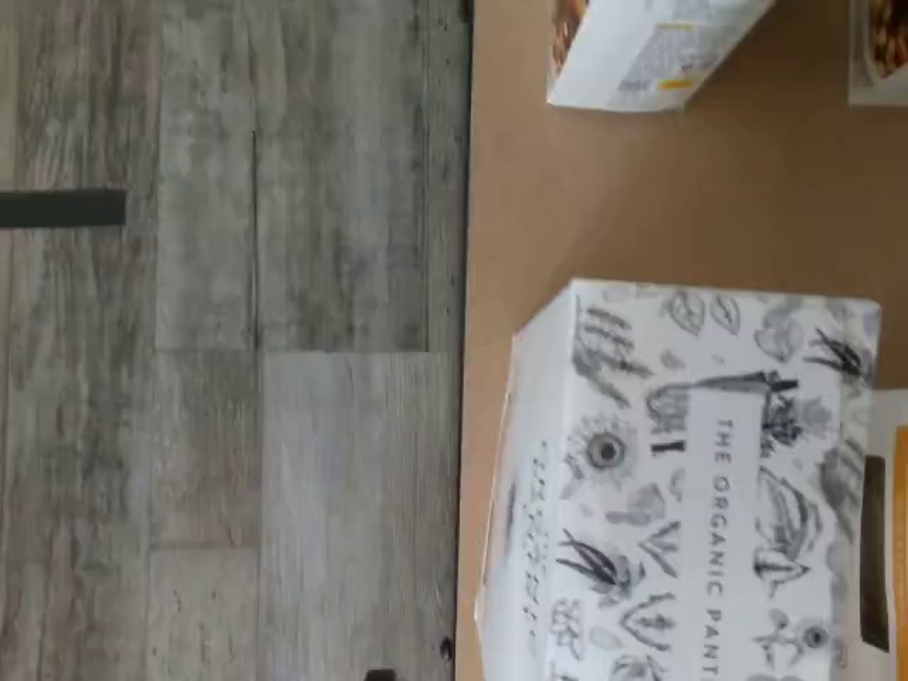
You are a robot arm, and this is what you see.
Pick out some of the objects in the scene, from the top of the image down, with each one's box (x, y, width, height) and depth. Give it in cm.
1. white food box: [548, 0, 225, 112]; 30.0 cm
2. white food box: [475, 281, 405, 400]; 16.9 cm

